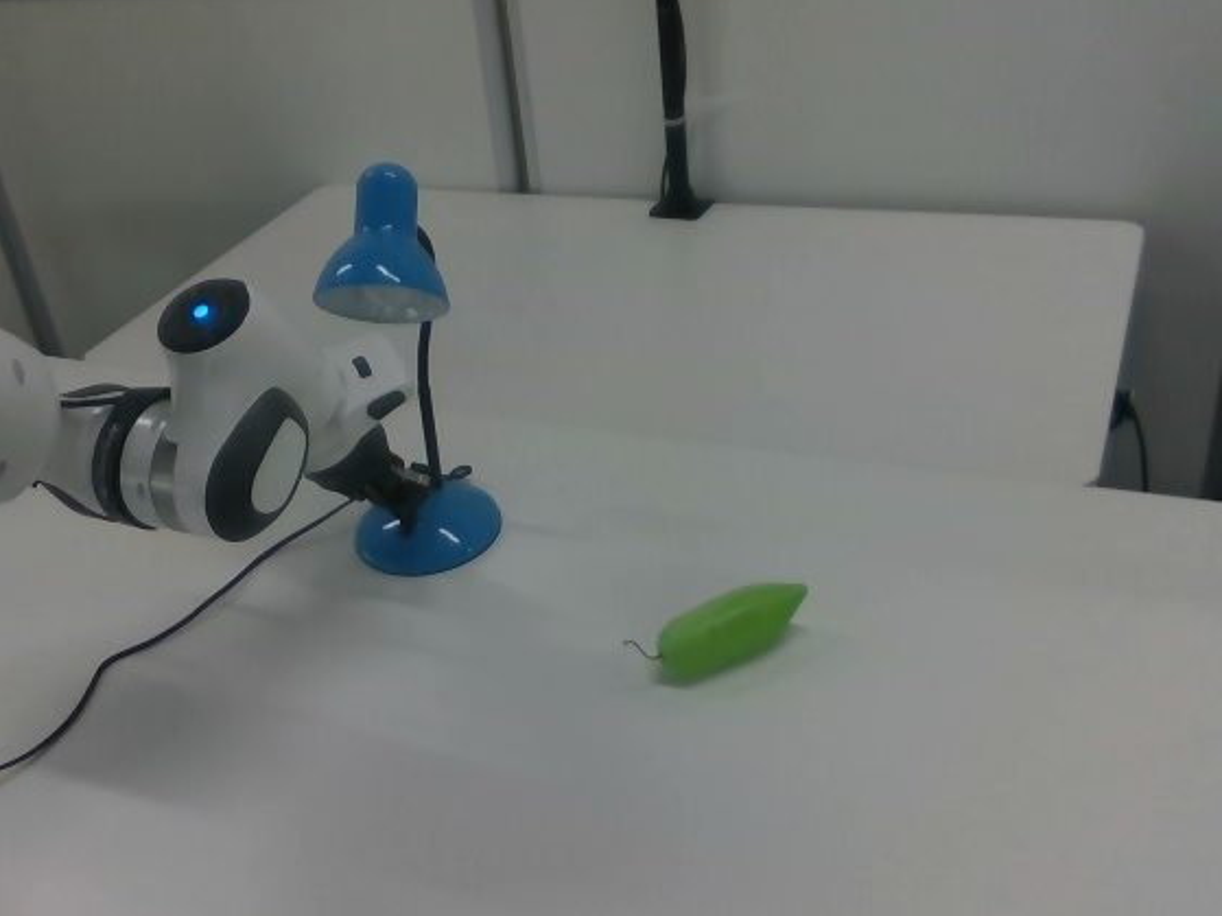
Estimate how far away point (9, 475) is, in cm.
72.6
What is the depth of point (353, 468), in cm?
107.4
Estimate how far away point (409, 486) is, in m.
1.134
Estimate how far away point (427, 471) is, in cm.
112.6
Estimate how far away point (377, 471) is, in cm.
109.6
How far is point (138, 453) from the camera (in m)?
0.926
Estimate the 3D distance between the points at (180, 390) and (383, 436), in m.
0.225
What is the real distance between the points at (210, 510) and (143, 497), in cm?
5.6
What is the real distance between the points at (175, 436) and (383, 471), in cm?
22.8
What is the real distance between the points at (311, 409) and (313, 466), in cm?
6.5
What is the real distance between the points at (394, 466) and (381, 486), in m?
0.030
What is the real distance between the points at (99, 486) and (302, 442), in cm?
14.7
